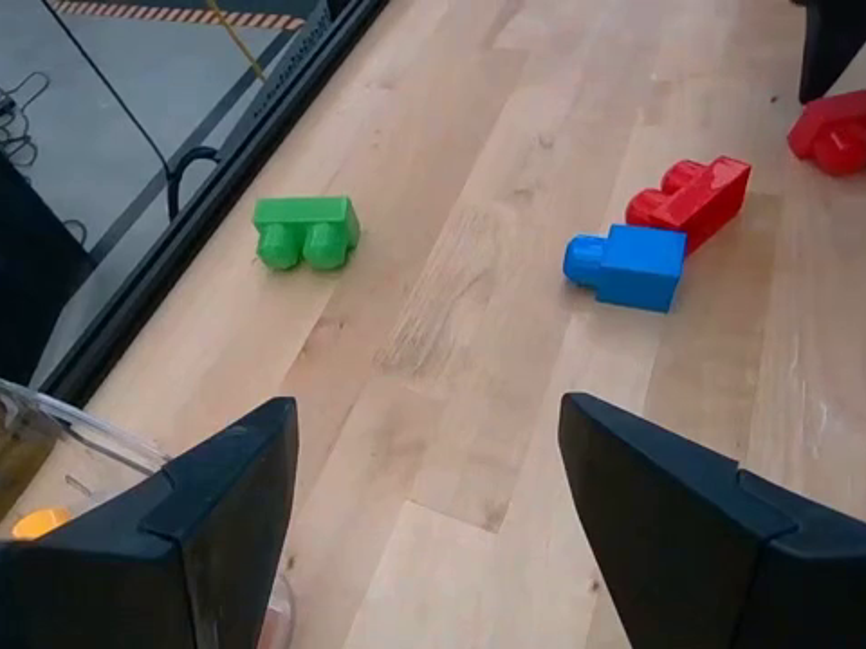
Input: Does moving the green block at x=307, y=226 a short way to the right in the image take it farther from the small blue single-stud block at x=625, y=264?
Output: No.
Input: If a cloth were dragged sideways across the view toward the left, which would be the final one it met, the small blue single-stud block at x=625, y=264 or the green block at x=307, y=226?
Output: The green block.
